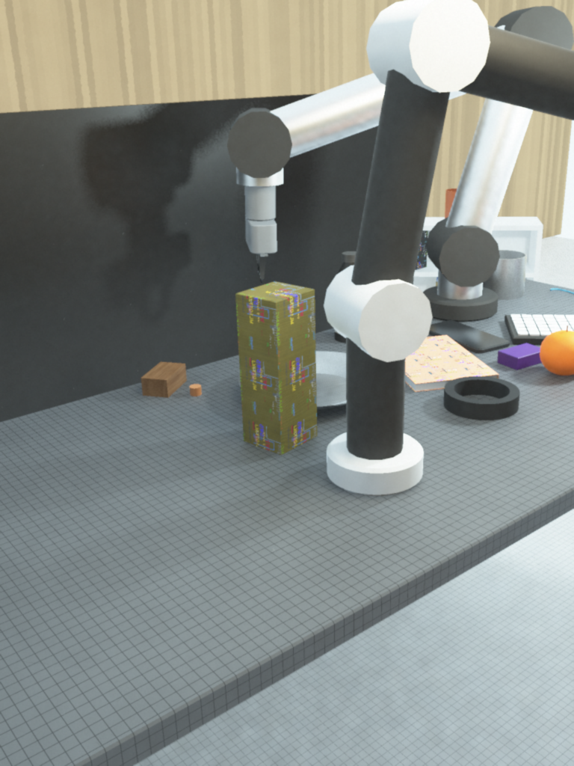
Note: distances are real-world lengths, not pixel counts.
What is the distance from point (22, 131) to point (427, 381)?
0.786 metres

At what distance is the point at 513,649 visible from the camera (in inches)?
75.89

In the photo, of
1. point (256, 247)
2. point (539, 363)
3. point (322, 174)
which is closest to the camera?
point (539, 363)

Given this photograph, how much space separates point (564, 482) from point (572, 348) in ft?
1.079

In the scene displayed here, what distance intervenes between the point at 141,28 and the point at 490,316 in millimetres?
3095

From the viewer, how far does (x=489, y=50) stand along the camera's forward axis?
2.539 ft

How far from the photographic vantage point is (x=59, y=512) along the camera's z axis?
2.885 feet

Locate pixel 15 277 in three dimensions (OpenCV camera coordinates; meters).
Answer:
(-0.473, -0.184, 1.390)

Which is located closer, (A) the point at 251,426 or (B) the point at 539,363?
(A) the point at 251,426

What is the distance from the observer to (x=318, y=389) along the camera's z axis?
1.179 m

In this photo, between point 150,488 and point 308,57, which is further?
point 308,57

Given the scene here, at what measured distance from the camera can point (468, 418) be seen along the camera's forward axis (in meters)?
1.076

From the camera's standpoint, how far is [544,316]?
1435mm

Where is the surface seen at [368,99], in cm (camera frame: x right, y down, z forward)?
(13.8, -47.7, 134.7)

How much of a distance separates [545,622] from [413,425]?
1.204 m

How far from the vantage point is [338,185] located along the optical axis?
1.786 metres

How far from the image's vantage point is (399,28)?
0.749 metres
